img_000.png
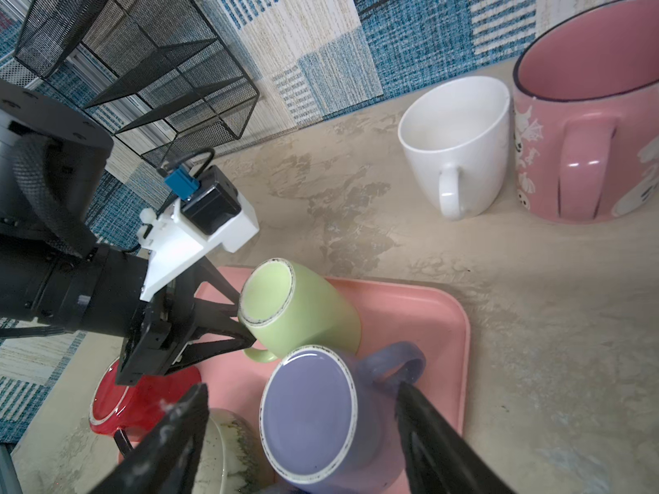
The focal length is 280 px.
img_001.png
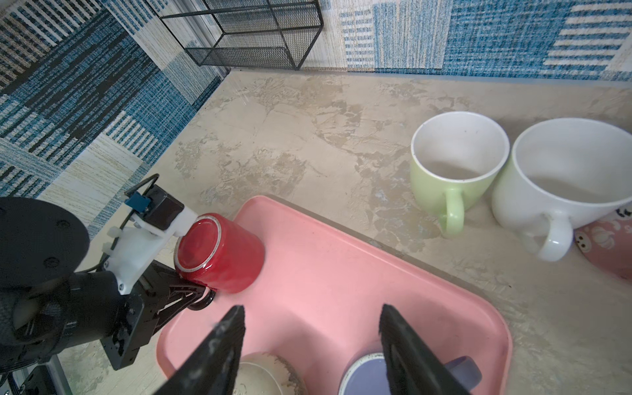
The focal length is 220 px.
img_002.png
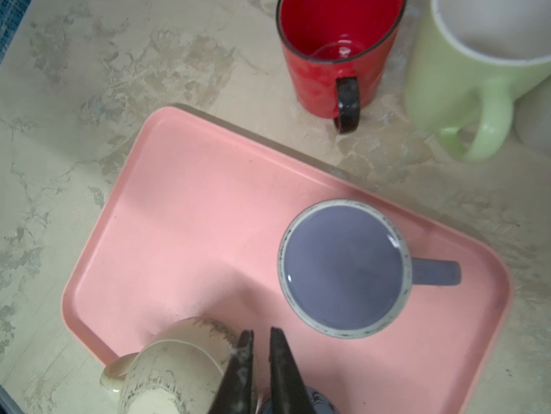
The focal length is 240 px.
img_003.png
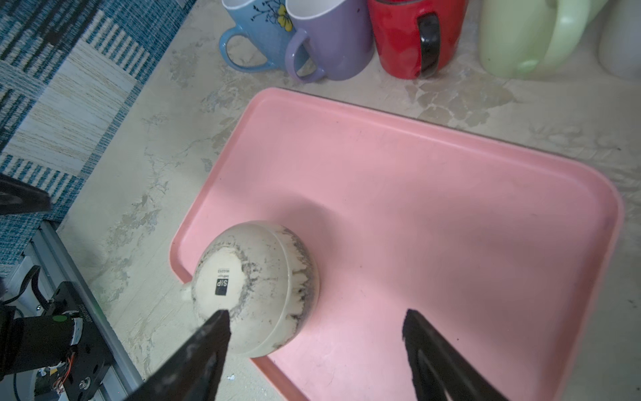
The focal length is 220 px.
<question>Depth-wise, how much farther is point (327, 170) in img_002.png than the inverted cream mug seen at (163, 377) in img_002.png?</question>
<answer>0.090 m.</answer>
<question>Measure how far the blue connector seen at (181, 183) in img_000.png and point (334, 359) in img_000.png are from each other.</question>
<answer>0.144 m.</answer>
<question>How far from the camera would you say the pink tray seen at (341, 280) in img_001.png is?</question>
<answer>0.290 m.</answer>
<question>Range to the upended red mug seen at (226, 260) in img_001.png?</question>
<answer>0.273 m.</answer>
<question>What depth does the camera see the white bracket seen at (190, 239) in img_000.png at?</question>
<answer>0.178 m.</answer>
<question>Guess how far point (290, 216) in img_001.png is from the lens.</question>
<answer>0.361 m.</answer>
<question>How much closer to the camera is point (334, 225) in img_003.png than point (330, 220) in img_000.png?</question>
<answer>0.153 m.</answer>
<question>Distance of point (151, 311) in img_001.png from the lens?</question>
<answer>0.211 m.</answer>
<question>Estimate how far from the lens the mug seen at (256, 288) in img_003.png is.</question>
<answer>0.150 m.</answer>
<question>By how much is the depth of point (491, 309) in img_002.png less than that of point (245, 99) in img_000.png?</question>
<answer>0.379 m.</answer>
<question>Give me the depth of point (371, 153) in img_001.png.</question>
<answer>0.371 m.</answer>
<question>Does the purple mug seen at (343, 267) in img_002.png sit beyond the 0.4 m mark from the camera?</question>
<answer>No.</answer>
